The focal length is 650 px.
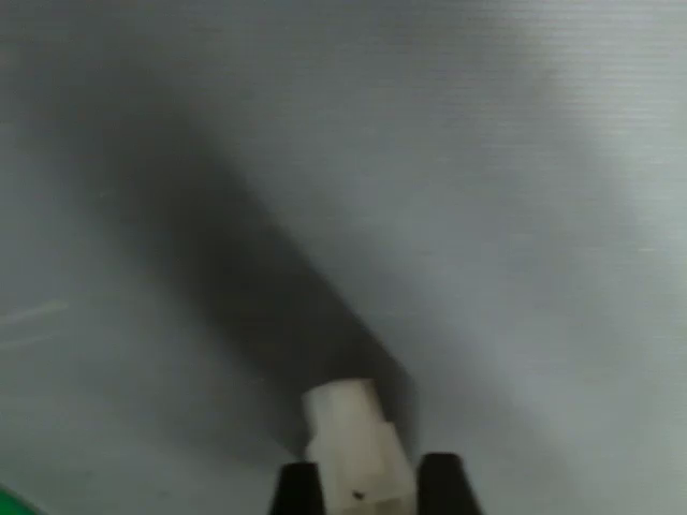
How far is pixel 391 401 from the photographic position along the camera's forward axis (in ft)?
0.357

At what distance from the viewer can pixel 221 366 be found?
105 millimetres

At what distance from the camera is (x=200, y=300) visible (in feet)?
0.327

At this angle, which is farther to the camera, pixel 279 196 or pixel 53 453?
pixel 53 453

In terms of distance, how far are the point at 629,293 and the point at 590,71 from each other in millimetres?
35

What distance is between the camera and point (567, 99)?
0.086 meters

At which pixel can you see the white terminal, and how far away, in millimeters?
(354,440), 99 millimeters

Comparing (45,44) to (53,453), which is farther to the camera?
(53,453)

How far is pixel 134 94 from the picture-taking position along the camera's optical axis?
0.279 ft

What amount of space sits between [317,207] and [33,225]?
41mm

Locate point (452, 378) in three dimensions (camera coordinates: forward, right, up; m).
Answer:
(0.106, 0.017, -0.019)

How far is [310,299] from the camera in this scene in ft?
0.327

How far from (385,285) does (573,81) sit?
0.038 meters

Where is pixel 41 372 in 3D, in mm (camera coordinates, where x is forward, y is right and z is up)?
(106, -49, -18)

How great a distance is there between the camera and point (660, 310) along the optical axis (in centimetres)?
10.1

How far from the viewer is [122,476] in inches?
4.59

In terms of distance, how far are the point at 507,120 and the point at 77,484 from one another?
9.6cm
